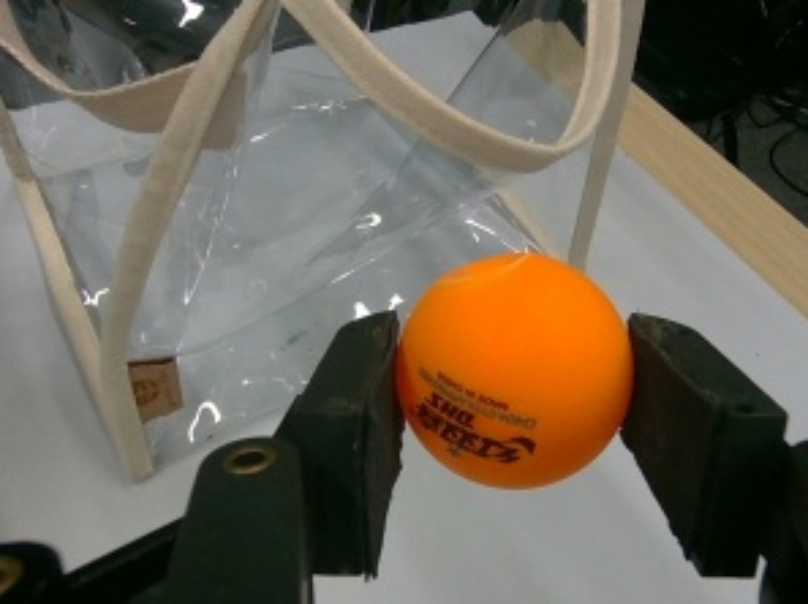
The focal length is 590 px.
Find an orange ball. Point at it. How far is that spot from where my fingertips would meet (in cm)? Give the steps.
Where the fingertips would meet: at (511, 360), depth ≈ 11.2 cm
Orange ball: at (515, 360), depth ≈ 7.3 cm
Ahead = object depth − fingertip depth = 7.3 − 11.2 = -3.9 cm
Right of the fingertips ≈ -0.3 cm
Down from the fingertips ≈ -0.2 cm
Total distance = √(ahead² + right² + down²) = √((-3.9)² + (-0.3)² + (-0.2)²) = 3.9 cm
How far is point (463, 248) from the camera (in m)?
0.35
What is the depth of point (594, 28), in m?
0.17
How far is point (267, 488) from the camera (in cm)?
6.2
